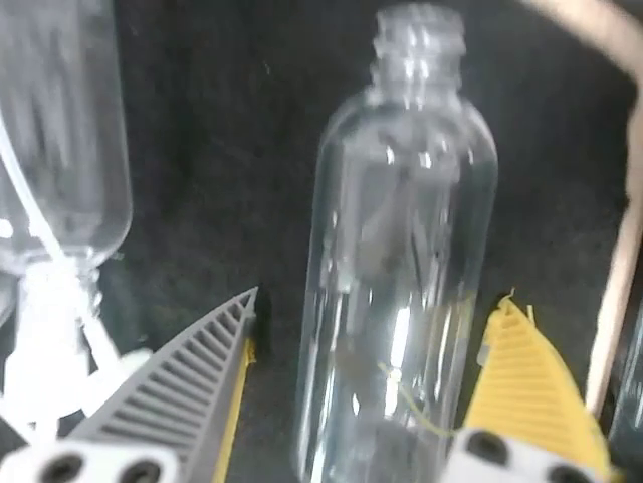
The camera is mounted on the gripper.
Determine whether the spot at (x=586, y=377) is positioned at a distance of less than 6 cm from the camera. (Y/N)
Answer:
N.
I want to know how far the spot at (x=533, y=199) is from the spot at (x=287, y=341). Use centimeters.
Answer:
Straight line: 8.5 cm.
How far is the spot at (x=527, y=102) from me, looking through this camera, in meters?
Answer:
It's 0.126 m away.
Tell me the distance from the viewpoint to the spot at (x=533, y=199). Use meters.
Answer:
The spot at (x=533, y=199) sits about 0.130 m away.
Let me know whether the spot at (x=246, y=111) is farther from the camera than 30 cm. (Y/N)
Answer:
N.
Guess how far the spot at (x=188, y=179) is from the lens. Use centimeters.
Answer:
Somewhere near 14.9 cm.
